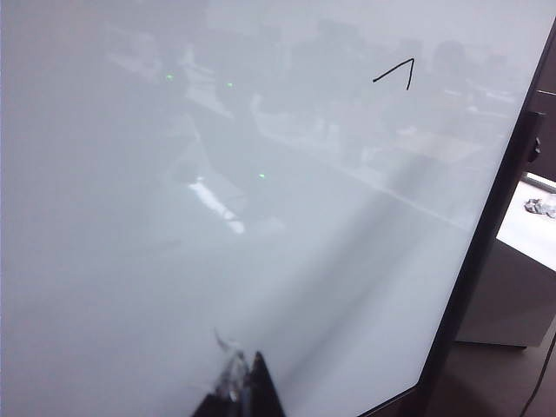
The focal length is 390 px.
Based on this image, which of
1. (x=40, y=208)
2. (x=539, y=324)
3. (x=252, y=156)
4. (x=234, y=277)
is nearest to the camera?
(x=40, y=208)

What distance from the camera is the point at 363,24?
0.325 metres

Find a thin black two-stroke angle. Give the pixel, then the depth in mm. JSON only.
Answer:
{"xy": [412, 60], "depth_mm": 372}

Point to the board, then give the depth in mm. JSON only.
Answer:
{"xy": [131, 218], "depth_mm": 274}

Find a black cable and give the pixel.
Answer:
(538, 386)

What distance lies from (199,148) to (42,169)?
98mm

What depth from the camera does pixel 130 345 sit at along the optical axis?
12.54 inches

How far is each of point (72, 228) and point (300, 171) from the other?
0.183 meters

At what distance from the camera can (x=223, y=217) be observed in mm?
321

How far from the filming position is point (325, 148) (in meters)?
0.356

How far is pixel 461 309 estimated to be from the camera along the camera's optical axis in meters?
0.639

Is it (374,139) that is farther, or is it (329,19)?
(374,139)

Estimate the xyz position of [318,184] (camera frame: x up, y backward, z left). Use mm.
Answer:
(23, -369, -31)

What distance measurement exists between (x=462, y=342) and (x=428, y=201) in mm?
1652

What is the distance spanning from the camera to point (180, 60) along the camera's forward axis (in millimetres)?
251

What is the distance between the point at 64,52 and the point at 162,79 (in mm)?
55

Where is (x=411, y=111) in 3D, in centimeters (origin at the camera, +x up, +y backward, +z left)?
(9.9, -40.0, -12.7)

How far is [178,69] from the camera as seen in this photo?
0.828 feet

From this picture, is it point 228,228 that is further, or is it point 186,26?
point 228,228

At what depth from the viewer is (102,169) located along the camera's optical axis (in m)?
0.250
